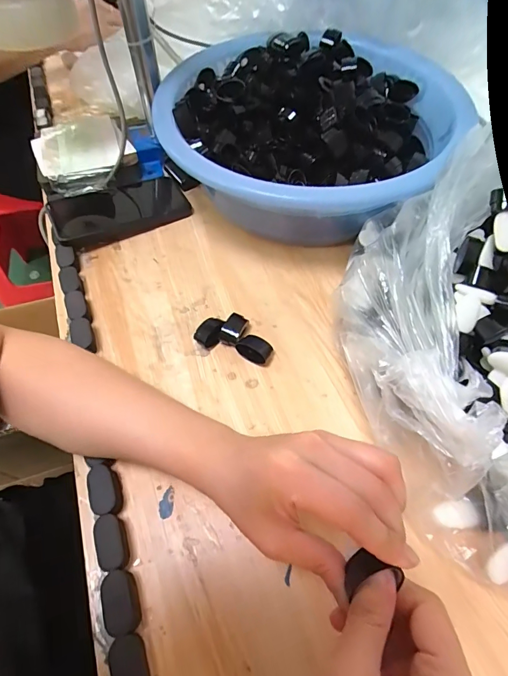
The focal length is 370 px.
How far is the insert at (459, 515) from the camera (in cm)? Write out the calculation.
Edges: (432, 513), (479, 513)
Physical size ≈ 3.5 cm
Size in pixels = 479 − 432 = 47 px
Distance from the camera = focal length × physical size ÷ size in pixels = 370 × 3.5 ÷ 47 = 27.6 cm
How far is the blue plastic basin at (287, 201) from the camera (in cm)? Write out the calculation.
Edges: (153, 100), (479, 121)
Physical size ≈ 40.1 cm
Size in pixels = √((479 − 153)² + (121 − 100)²) = 327 px
Distance from the camera = focal length × physical size ÷ size in pixels = 370 × 40.1 ÷ 327 = 45.4 cm
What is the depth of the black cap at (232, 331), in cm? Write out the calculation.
Edges: (241, 315), (223, 344)
Physical size ≈ 3.4 cm
Size in pixels = √((241 − 223)² + (344 − 315)²) = 34 px
Distance from the camera = focal length × physical size ÷ size in pixels = 370 × 3.4 ÷ 34 = 37.0 cm
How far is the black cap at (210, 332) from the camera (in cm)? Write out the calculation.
Edges: (221, 319), (200, 346)
Physical size ≈ 3.3 cm
Size in pixels = √((221 − 200)² + (346 − 319)²) = 34 px
Distance from the camera = focal length × physical size ÷ size in pixels = 370 × 3.3 ÷ 34 = 35.9 cm
